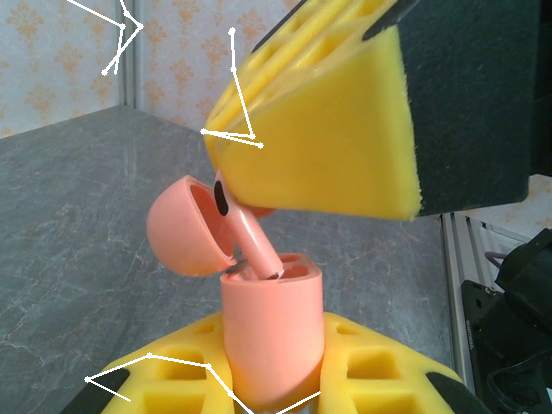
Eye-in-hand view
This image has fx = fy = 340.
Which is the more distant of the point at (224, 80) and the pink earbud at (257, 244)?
the point at (224, 80)
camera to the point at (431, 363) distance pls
6.4 cm
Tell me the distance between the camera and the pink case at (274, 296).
6.1 cm
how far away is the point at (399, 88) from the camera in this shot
5.4 cm
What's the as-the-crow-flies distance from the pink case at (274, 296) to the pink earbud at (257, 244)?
1.3 cm
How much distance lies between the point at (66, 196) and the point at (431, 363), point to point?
49.3 cm
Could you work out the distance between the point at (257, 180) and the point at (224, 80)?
68.9 cm
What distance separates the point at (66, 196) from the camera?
44.9 cm
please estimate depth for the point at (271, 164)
6.5 cm
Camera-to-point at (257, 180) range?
6.7 cm
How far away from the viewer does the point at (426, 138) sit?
5.9 cm
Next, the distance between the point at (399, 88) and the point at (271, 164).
2.6 cm
